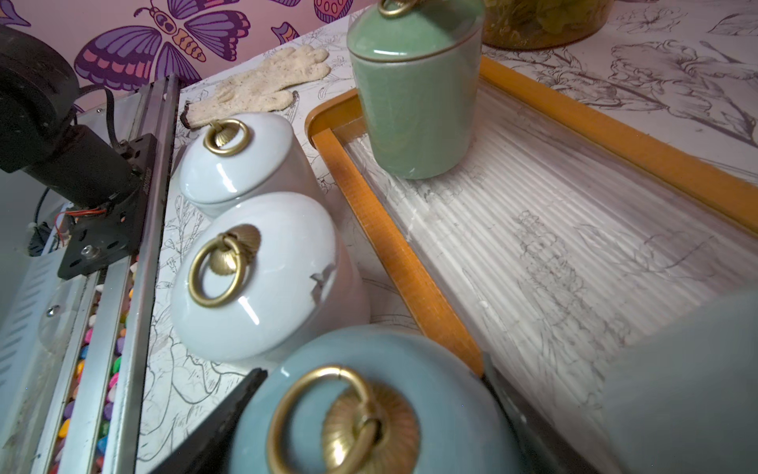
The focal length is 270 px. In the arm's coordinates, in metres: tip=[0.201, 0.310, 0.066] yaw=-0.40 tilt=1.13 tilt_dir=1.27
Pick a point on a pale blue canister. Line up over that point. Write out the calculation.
Pale blue canister: pixel (311, 410)
Spot straight below the gripper: (374, 384)
Gap right in the picture ≈ -0.006 m
Gap up in the picture ≈ -0.011 m
Picture right, in the arm's axes = (cos(yaw), sin(yaw)) = (cos(-0.40), sin(-0.40)) = (0.921, -0.389)
Picture up, in the arm's axes = (-sin(yaw), cos(yaw)) = (0.389, 0.921)
Move = gap right · picture right + gap up · picture up = -0.006 · (0.921, -0.389) + (-0.011) · (0.389, 0.921) = (-0.010, -0.008) m
Target = tip + move = (0.201, 0.310) + (-0.010, -0.008) = (0.191, 0.302) m
Length of the move = √((-0.010)² + (-0.008)²) = 0.013 m
Already lined up (within 0.02 m)? 0.013 < 0.02, so yes
